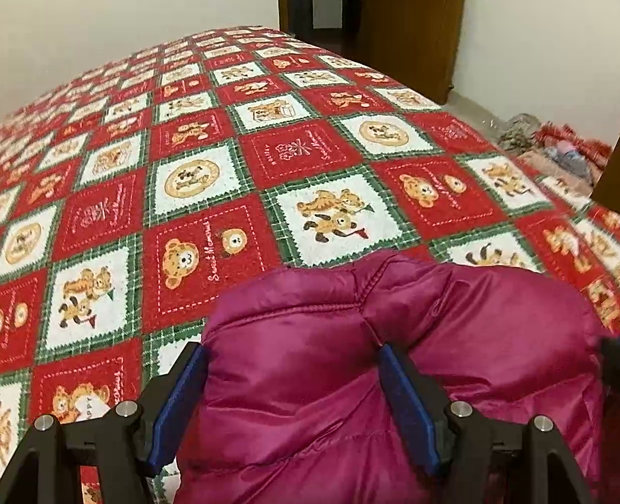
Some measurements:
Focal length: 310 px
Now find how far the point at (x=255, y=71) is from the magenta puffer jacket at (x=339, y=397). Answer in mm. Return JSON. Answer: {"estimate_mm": 481}
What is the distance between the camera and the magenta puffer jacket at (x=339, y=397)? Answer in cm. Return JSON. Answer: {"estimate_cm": 10.0}
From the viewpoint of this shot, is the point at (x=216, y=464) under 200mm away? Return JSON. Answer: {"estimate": true}
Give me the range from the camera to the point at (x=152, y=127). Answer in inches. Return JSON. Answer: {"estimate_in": 12.4}
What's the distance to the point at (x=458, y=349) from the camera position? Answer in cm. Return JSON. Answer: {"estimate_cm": 10.4}
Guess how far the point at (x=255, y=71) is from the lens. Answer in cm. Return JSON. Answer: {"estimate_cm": 43.0}
